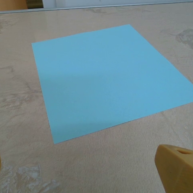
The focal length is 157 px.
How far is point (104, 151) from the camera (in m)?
0.159
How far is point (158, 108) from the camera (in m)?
0.188
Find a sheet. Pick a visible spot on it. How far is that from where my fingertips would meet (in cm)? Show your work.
Where the fingertips would meet: pixel (76, 152), depth ≈ 9.4 cm
Sheet: pixel (110, 76), depth ≈ 22.4 cm
Ahead = object depth - fingertip depth = 22.4 - 9.4 = 13.0 cm
Right of the fingertips ≈ 5.1 cm
Down from the fingertips ≈ -6.1 cm
Straight-line distance = sqrt(ahead^2 + right^2 + down^2) = sqrt(13.0^2 + 5.1^2 + (-6.1)^2) = 15.2 cm
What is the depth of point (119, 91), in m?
0.207
